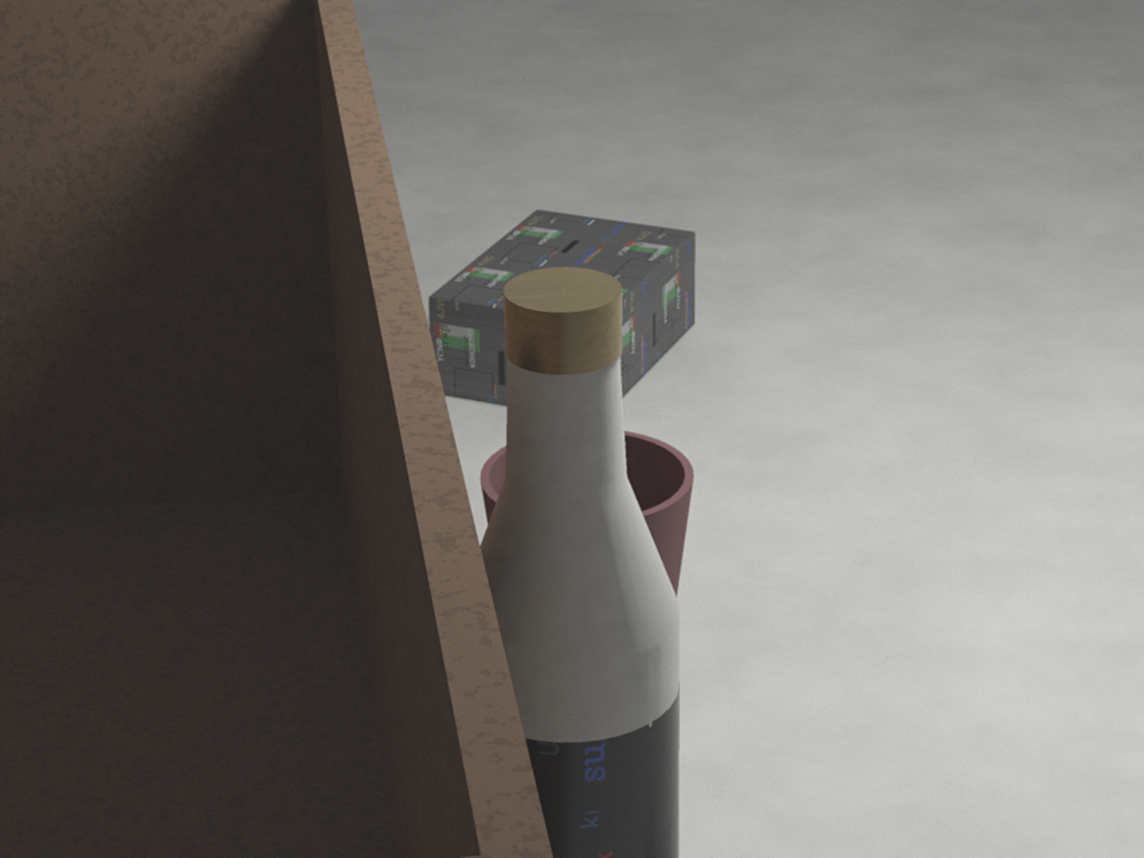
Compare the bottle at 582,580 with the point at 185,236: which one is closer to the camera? the bottle at 582,580
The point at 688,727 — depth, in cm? 88.5 cm
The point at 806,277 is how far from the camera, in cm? 125.6 cm
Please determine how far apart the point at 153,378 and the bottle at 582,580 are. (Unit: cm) 40.4 cm
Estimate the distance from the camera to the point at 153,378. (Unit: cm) 101.6 cm
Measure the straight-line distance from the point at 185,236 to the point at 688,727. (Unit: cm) 28.3 cm
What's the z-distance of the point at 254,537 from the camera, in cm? 101.2 cm
